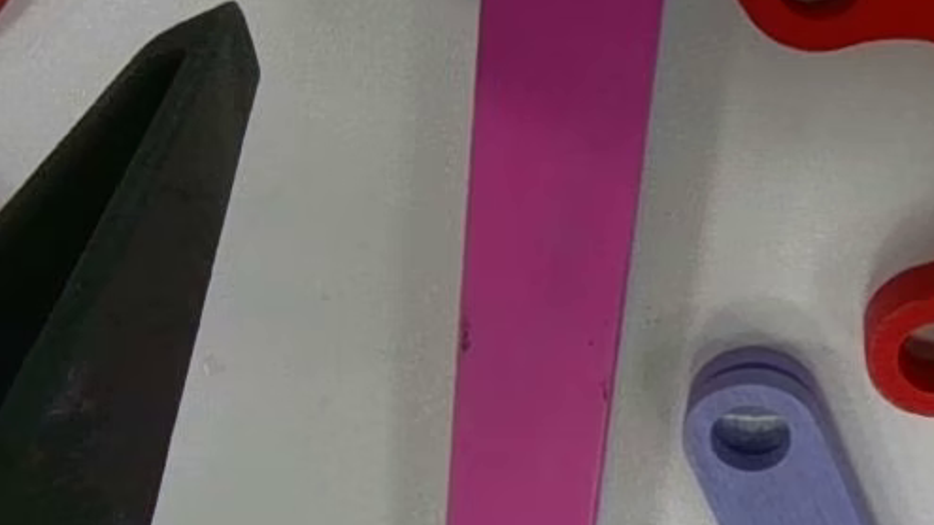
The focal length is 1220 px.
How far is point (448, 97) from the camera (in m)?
0.151
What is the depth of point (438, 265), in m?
0.160
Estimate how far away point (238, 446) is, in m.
0.176
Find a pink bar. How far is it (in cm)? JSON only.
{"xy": [568, 6], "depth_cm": 13.3}
